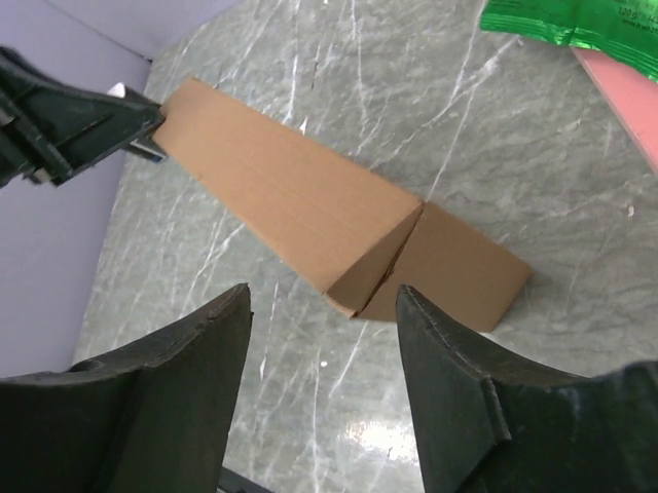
For the green packet seen at (620, 28) to come early in a sideways sweep across the picture, which side should the sweep start on, left or right? Return JSON. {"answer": "right"}
A hand reaching in from which edge of the photo is less likely to knock the green packet seen at (620, 28), right or left? Return JSON. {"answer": "left"}
